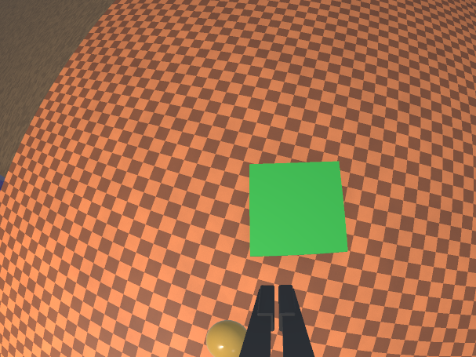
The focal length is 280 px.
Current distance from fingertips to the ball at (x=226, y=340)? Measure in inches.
4.4 in

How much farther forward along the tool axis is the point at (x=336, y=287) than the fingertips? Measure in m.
0.114 m

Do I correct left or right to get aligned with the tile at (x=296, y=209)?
Right

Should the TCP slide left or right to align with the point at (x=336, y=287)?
Right

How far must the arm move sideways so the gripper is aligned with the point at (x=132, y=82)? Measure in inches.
7.7 in to the left

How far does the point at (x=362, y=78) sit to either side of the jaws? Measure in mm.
112 mm to the right

